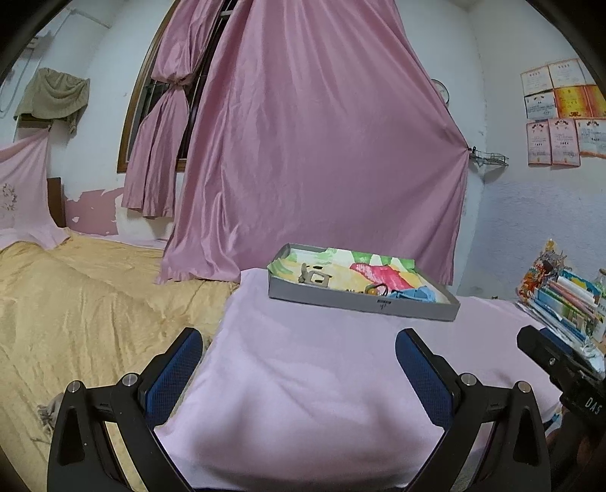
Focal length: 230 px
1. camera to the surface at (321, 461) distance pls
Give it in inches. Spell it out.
Five inches
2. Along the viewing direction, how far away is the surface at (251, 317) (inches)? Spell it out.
Twelve inches
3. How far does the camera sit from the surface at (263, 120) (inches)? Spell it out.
Thirty-nine inches
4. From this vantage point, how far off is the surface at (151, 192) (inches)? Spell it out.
Forty-seven inches
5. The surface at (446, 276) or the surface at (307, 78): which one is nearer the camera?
The surface at (307, 78)
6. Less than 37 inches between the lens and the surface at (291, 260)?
Yes
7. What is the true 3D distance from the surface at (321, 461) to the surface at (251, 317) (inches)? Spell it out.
Eight inches
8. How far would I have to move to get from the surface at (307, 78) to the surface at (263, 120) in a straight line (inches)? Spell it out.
Fourteen inches
